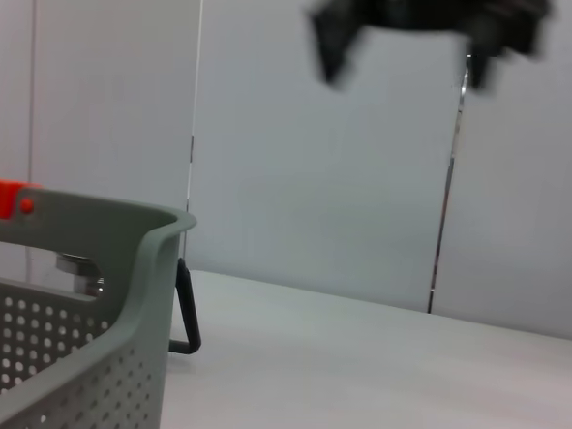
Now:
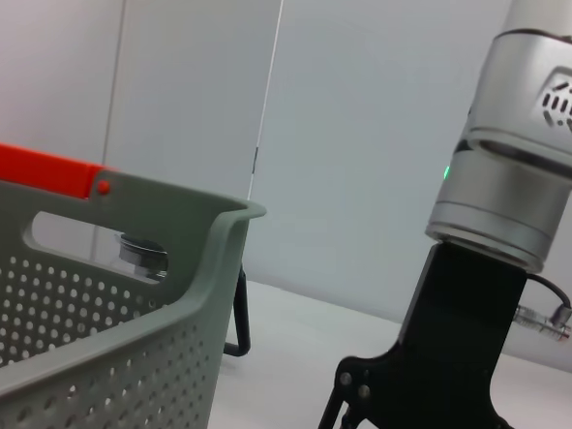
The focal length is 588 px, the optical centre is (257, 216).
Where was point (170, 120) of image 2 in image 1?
[99, 114]
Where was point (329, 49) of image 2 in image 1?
[255, 32]
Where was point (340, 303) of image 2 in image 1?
[288, 284]
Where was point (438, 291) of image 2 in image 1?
moved
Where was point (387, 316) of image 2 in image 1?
[335, 291]
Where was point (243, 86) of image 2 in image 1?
[171, 74]
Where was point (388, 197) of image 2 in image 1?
[326, 175]
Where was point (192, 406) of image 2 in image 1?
[137, 427]
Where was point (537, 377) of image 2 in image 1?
[479, 337]
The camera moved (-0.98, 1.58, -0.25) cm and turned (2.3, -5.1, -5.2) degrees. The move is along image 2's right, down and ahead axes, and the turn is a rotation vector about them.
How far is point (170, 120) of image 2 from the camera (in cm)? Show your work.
Match in image 1: (99, 114)
Lens distortion: small
Corrected for the turn = (99, 114) rotated by (-2.3, 5.1, 5.2) degrees = (163, 129)
Disparity in y = 129 − 120 = 9 px, too small to triangulate
Depth ≈ 94.9 cm
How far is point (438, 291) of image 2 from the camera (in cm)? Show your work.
Match in image 1: it moved, so can't triangulate
Depth ≈ 28.4 cm
